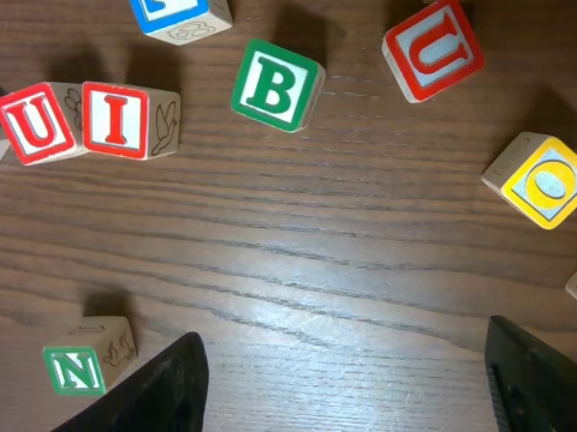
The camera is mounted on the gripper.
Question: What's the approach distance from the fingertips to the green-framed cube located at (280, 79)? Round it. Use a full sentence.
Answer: In the gripper's forward direction, the gap from the tips to the green-framed cube located at (280, 79) measures 0.09 meters.

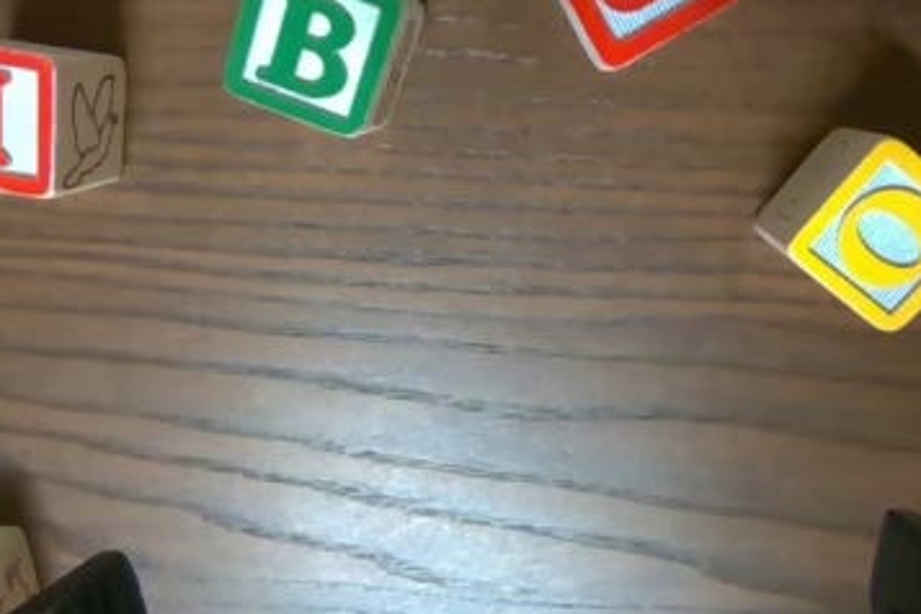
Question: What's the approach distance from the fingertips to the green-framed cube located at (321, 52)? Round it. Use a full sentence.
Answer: In the gripper's forward direction, the gap from the tips to the green-framed cube located at (321, 52) measures 0.10 meters.

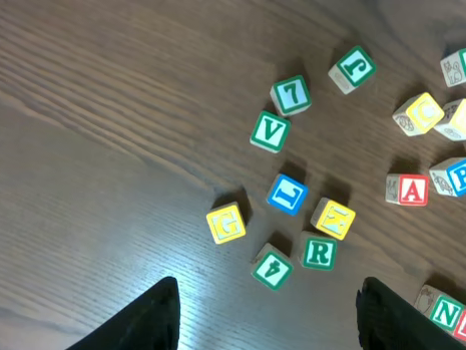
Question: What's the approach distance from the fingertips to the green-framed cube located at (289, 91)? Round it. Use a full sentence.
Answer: In the gripper's forward direction, the gap from the tips to the green-framed cube located at (289, 91) measures 0.24 meters.

